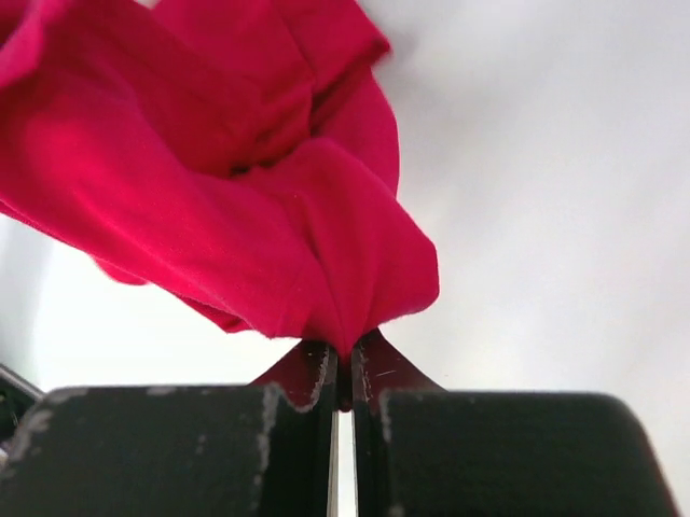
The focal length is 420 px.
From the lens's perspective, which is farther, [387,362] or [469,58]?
[469,58]

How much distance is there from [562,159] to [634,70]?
6.4cm

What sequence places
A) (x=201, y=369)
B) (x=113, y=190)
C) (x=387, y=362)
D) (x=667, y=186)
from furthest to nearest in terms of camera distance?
(x=201, y=369), (x=667, y=186), (x=113, y=190), (x=387, y=362)

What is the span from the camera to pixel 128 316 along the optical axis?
1.354 ft

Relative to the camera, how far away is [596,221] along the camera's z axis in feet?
0.92

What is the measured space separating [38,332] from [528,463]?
0.56 meters

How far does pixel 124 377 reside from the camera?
0.44m

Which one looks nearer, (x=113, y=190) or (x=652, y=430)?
(x=113, y=190)

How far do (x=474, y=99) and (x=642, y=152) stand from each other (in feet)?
0.36

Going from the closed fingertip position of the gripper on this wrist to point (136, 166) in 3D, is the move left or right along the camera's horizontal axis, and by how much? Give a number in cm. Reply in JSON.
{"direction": "left", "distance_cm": 6.5}

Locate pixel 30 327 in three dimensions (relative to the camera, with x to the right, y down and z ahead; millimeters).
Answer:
(-350, 73, 456)

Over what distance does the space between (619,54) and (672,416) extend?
252mm

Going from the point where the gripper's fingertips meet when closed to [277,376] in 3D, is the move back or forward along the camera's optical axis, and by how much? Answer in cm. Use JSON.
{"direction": "back", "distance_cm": 6.5}

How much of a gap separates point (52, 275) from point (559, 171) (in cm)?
47.4

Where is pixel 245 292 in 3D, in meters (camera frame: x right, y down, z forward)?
(-0.030, 0.009, 0.122)

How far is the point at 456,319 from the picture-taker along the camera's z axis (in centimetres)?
32.4

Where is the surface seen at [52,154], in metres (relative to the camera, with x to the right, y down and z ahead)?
(-0.093, -0.033, 0.130)

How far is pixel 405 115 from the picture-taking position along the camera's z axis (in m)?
0.30

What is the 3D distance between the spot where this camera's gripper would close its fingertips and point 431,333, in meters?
0.20

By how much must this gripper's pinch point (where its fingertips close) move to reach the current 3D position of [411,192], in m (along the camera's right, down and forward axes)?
(0.046, -0.068, 0.160)

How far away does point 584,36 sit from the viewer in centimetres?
25.8

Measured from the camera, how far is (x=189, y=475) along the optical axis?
0.097 feet

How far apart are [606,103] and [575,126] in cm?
2.1

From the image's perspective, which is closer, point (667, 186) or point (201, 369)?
point (667, 186)

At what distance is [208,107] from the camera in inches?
7.08

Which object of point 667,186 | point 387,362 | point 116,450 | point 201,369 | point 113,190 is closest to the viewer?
point 116,450

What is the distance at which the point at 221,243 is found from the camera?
0.12m
